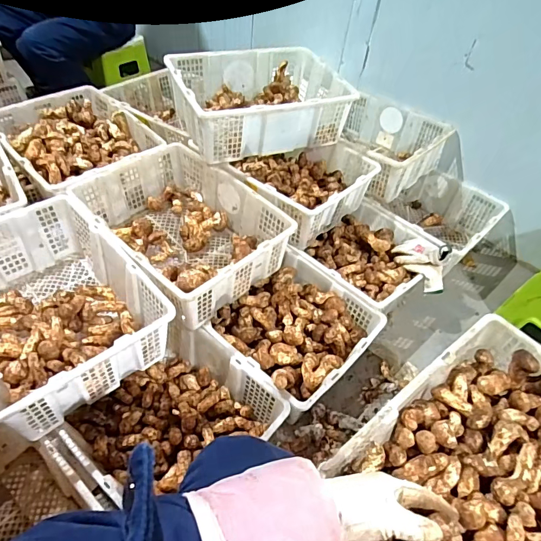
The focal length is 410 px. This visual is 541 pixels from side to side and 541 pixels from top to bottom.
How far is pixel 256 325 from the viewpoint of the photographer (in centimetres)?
105.1

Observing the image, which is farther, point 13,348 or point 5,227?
point 5,227

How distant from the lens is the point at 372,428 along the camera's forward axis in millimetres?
611

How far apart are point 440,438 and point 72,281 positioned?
891 mm

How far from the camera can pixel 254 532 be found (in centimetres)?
32.9

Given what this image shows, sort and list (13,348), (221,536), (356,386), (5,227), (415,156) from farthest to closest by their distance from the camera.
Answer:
(415,156), (356,386), (5,227), (13,348), (221,536)

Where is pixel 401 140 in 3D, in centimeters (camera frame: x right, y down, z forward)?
(50.3, -49.9, 158.6)

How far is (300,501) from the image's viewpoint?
0.360 metres

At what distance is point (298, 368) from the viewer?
3.237ft

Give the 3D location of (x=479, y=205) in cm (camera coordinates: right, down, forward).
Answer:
(75.2, -23.2, 148.4)

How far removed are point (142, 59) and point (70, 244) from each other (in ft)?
4.099

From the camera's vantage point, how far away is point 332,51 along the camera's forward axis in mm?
1642

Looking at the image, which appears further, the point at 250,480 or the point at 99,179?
the point at 99,179

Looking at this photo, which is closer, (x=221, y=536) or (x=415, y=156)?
(x=221, y=536)

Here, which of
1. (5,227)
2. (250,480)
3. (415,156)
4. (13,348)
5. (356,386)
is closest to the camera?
(250,480)

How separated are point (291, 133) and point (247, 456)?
0.935m

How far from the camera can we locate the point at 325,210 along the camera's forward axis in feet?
3.786

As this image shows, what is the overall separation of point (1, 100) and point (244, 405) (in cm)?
162.7

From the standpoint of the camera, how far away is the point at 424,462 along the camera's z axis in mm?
616

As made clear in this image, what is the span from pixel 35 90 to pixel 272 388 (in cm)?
191.8

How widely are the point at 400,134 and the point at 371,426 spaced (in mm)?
1278

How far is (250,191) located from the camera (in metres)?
1.098

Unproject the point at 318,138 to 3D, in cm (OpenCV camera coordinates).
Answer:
(14.9, -40.6, 127.0)
